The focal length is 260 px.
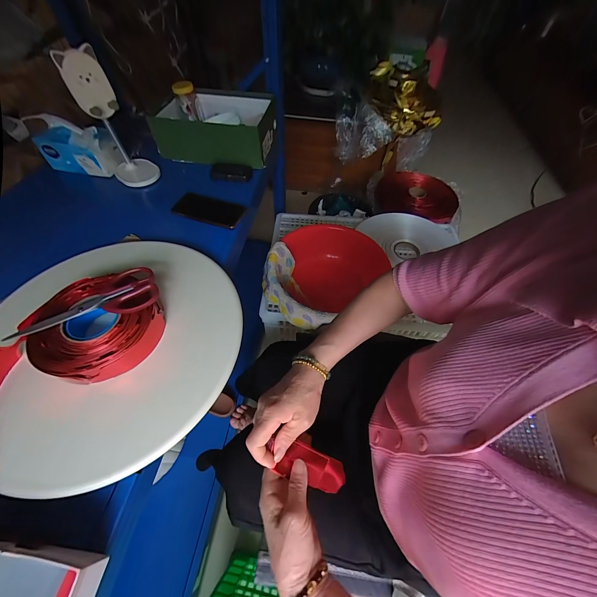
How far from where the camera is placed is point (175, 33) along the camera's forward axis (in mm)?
1414

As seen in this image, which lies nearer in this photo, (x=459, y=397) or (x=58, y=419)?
(x=459, y=397)

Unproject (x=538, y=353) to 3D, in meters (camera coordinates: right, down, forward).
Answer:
(0.171, 0.039, 0.184)

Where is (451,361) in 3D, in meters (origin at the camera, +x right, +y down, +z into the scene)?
(0.139, 0.057, 0.234)

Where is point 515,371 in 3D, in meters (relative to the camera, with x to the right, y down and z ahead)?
(0.160, 0.054, 0.191)

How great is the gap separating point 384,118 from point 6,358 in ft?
4.664

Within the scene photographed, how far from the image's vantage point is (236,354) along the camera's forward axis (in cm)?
43.8

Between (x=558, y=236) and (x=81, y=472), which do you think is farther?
(x=81, y=472)

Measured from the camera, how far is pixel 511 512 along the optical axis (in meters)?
0.166

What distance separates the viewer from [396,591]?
1.287ft

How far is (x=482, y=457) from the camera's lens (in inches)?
7.39

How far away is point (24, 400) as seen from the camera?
0.349 metres

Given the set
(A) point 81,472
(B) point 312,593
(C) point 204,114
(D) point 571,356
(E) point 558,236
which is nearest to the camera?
(D) point 571,356

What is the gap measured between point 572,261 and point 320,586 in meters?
0.358

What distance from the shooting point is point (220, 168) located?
0.672 metres

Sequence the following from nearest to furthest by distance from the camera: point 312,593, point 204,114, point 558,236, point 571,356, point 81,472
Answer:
point 571,356 < point 558,236 < point 312,593 < point 81,472 < point 204,114

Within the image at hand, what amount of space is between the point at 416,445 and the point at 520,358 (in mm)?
118

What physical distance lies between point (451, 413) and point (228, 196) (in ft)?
2.392

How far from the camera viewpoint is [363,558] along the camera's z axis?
1.206 feet

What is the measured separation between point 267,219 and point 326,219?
604mm

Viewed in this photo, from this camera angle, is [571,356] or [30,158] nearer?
[571,356]

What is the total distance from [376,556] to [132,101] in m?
1.494

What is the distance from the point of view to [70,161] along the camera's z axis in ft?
2.217
